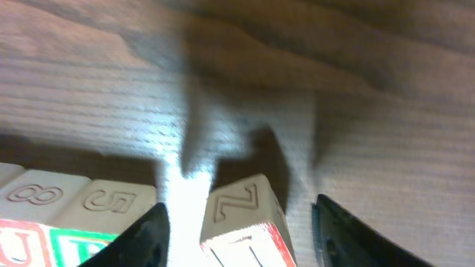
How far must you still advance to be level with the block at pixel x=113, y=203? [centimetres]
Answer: 0.5
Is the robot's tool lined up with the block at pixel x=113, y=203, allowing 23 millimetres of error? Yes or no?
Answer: no
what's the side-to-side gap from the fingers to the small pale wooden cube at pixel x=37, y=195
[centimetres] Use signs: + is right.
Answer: -7.9
